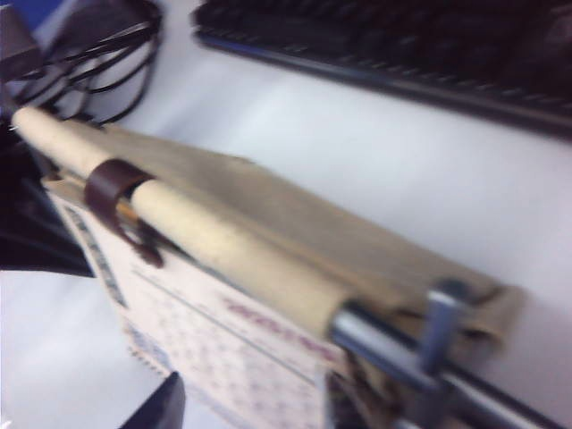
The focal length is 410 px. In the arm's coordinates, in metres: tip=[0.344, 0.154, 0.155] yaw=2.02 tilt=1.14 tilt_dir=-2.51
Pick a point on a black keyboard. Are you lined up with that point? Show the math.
Black keyboard: at (493, 58)
Spot straight below the gripper: (371, 423)
Error right in the image ≈ 0.092 m
Error up in the image ≈ 0.177 m
Image right, in the arm's axes = (cos(yaw), sin(yaw)) = (cos(2.02), sin(2.02)) = (-0.434, 0.901)
Image up, in the arm's axes = (-sin(yaw), cos(yaw)) = (-0.901, -0.434)
Move = error right × image right + error up × image up = 0.092 × (-0.434, 0.901) + 0.177 × (-0.901, -0.434) = (-0.199, 0.006) m
Target = tip + move = (0.344, 0.154) + (-0.199, 0.006) = (0.145, 0.160) m
Distance to move = √((-0.199)² + 0.006²) = 0.199 m
Lined up (within 0.02 m)? 0.199 ≥ 0.02, so no
